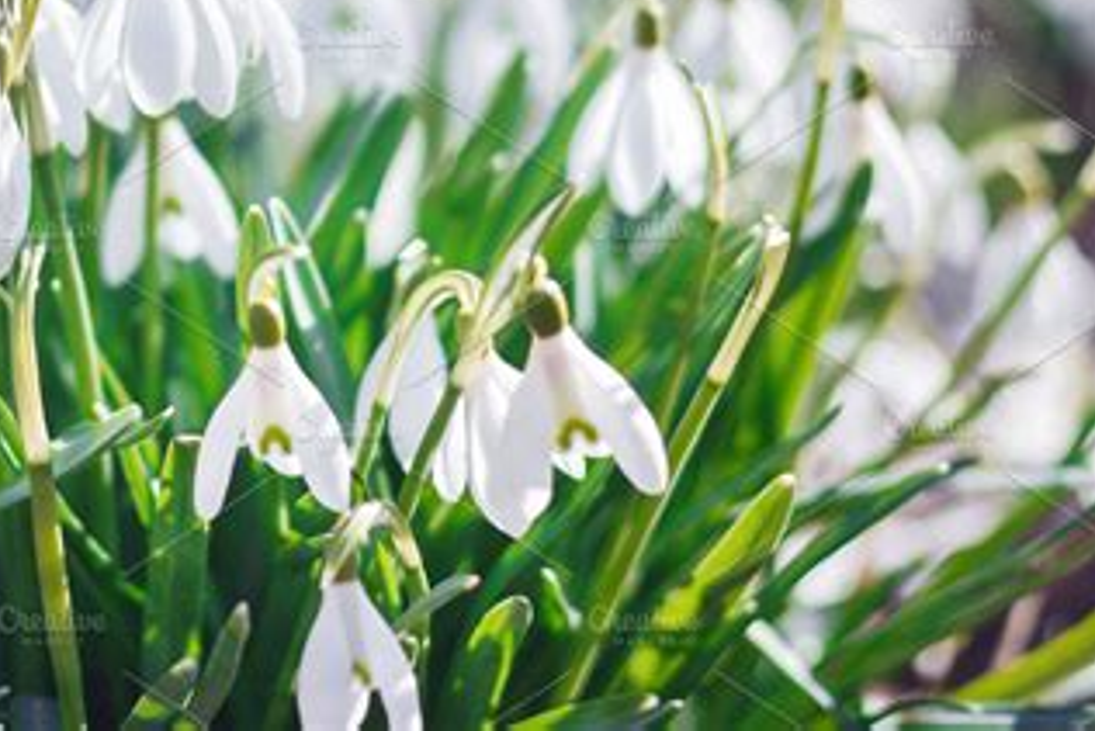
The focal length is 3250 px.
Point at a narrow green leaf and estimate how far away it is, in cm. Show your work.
Position in the image: (174, 562)
Endpoints: (164, 670), (185, 438)
Apparent size = sqrt((185 - 164)**2 + (670 - 438)**2) = 233 px
Actual size ~ 3.2 cm
Depth = focal length * actual size / apparent size = 3250 * 3.2 / 233 = 44.6 cm
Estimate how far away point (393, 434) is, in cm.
45.4
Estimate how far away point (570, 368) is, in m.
0.425
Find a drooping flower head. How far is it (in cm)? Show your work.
Position in the image: (272, 424)
Endpoints: (265, 303), (278, 472)
Apparent size = sqrt((278 - 265)**2 + (472 - 303)**2) = 169 px
Actual size ~ 2.2 cm
Depth = focal length * actual size / apparent size = 3250 * 2.2 / 169 = 42.3 cm
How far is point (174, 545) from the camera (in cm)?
44.9
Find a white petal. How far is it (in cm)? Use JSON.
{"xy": [157, 29], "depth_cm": 44.9}
